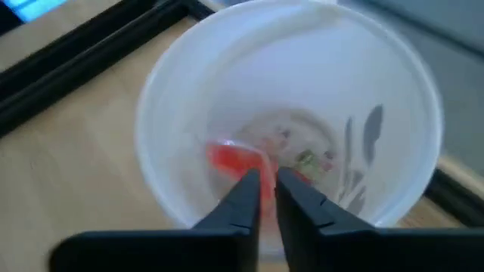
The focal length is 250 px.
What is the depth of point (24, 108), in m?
0.279
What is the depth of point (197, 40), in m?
0.150
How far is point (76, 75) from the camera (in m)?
0.296
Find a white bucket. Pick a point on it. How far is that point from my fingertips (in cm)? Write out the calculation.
Where the fingertips would meet: pixel (270, 178), depth ≈ 10.9 cm
White bucket: pixel (277, 55), depth ≈ 17.6 cm
Ahead = object depth - fingertip depth = 17.6 - 10.9 = 6.7 cm
Right of the fingertips ≈ 1.2 cm
Down from the fingertips ≈ -7.6 cm
Straight-line distance = √(ahead² + right² + down²) = √(6.7² + 1.2² + (-7.6)²) = 10.2 cm
